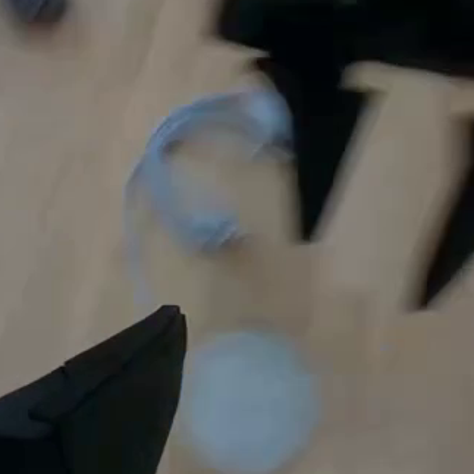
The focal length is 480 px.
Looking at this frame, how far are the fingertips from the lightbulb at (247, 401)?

0.241 metres.

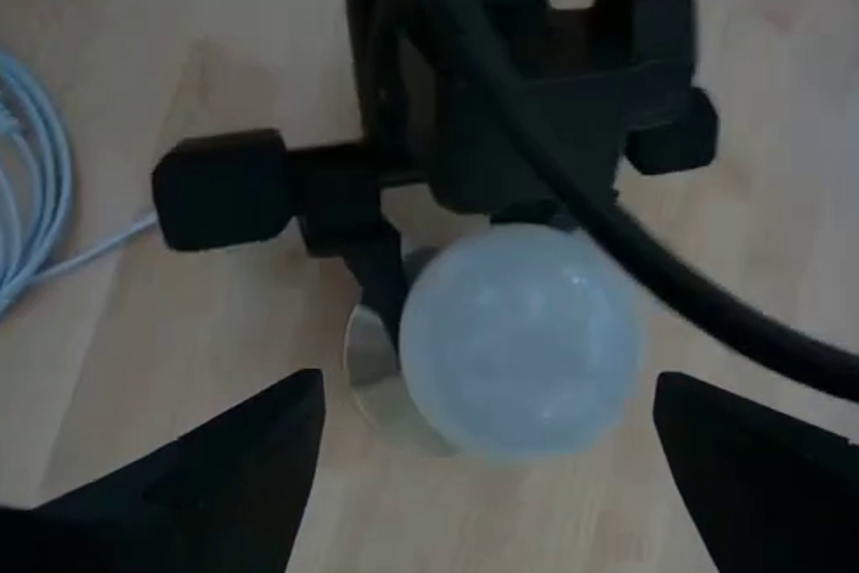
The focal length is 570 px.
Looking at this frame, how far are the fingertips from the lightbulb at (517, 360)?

0.030 metres.

